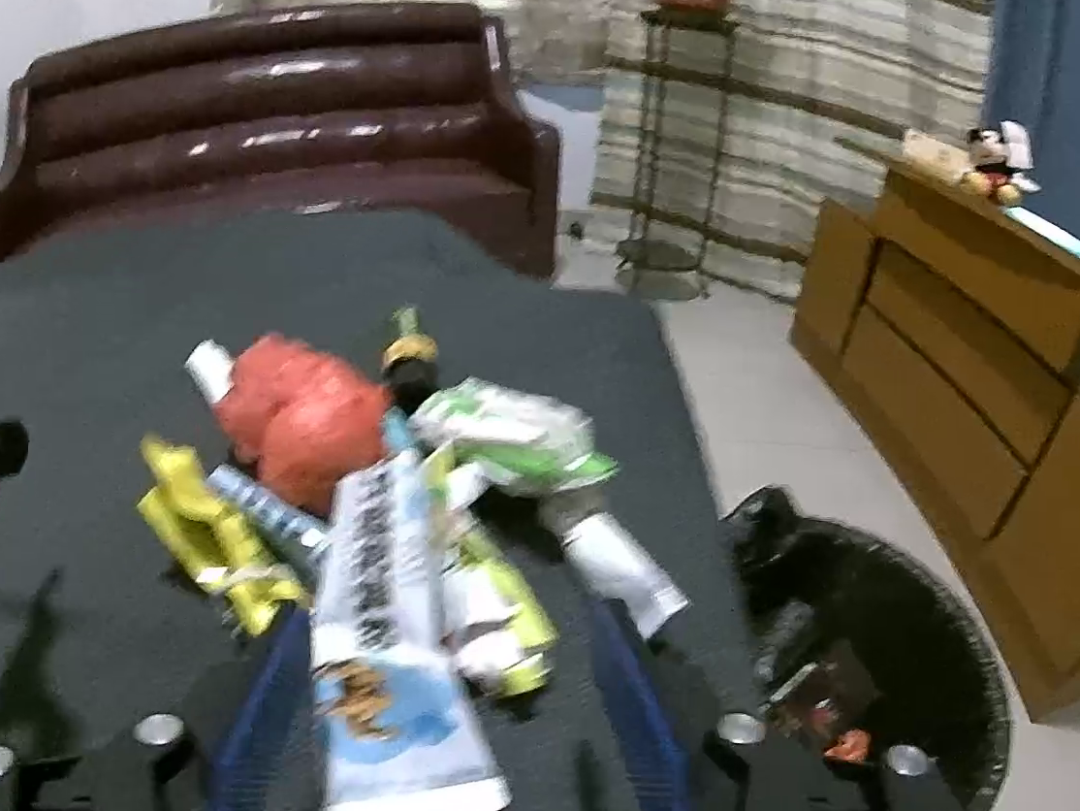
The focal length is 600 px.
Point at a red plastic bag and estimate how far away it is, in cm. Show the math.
Pixel: (299, 413)
Edges: (258, 479), (344, 360)
Apparent size = √((344 - 258)² + (479 - 360)²) = 147 px
Real size ≈ 5.1 cm
Depth = focal length × real size / apparent size = 600 × 5.1 / 147 = 20.8 cm
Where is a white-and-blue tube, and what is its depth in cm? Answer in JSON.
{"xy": [397, 645], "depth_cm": 14.2}
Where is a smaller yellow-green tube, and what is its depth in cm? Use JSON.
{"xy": [503, 626], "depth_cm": 15.0}
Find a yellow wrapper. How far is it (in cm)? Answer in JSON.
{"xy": [207, 527], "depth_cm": 17.5}
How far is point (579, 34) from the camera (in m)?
1.687
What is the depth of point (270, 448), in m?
0.193
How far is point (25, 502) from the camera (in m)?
0.201
